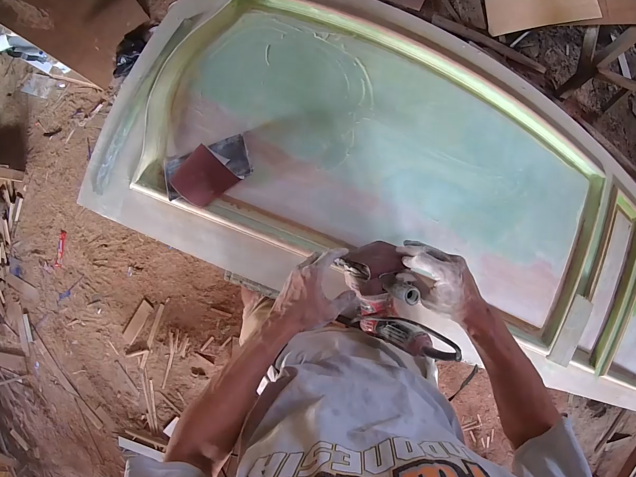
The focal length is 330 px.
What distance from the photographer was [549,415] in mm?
317

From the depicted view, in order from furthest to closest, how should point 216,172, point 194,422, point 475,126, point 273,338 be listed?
point 475,126, point 216,172, point 273,338, point 194,422

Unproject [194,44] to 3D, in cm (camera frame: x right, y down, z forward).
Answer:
(-31.7, -48.6, 66.0)

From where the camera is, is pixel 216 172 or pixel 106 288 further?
pixel 106 288

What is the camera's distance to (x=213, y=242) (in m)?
0.660

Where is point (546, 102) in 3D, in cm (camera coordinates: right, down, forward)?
(60.3, -40.5, 67.4)

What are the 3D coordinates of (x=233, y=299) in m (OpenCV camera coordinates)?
(-0.392, 0.273, 1.443)

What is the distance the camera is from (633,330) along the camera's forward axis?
0.744 m

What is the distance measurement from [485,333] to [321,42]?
27.59 inches

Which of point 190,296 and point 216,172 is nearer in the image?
point 216,172

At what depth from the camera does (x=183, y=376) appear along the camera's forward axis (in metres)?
1.433

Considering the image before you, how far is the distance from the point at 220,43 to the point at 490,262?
0.843m

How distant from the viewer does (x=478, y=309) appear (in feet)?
1.435

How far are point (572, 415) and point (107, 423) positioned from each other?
3.106 m

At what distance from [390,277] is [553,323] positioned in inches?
23.19

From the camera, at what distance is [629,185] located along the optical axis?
0.687 m

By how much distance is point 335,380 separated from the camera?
1.317 feet

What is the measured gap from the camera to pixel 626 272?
70.4 centimetres

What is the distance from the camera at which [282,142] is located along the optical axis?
67.1cm

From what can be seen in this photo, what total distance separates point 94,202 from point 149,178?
163 mm

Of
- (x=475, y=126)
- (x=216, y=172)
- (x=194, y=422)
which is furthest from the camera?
(x=475, y=126)

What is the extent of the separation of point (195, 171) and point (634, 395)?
167.7cm
